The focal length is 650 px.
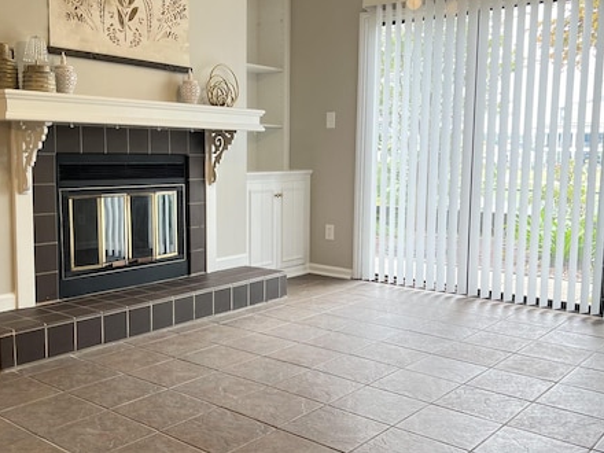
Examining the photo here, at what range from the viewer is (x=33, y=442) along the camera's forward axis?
2255 mm

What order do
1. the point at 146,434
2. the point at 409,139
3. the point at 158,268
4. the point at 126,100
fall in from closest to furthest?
the point at 146,434, the point at 126,100, the point at 158,268, the point at 409,139

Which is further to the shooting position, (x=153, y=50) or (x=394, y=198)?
(x=394, y=198)

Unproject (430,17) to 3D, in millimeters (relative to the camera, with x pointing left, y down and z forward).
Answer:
(-919, -1504, 4706)

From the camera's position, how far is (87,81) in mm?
3587

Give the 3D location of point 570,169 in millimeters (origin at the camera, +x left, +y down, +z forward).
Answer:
(-1700, -362, 4190)

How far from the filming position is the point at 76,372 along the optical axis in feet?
9.73

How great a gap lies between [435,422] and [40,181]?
230cm

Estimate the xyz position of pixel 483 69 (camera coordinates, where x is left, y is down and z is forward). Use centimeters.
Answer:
(-124, -107, 448)

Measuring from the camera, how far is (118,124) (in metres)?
3.47

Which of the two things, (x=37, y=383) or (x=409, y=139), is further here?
(x=409, y=139)

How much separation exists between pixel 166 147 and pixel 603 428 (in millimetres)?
2844

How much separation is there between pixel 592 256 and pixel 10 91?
138 inches

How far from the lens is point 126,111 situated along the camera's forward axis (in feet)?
11.4

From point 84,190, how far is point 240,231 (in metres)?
1.38

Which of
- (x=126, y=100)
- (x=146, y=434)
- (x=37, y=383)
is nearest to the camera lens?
(x=146, y=434)

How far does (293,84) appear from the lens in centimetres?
552

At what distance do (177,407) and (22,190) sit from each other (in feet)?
4.82

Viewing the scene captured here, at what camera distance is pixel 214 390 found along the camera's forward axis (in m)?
2.78

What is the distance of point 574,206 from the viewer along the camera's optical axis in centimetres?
419

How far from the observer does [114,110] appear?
342 centimetres

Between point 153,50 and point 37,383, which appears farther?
point 153,50

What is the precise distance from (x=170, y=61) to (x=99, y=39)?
0.53 meters
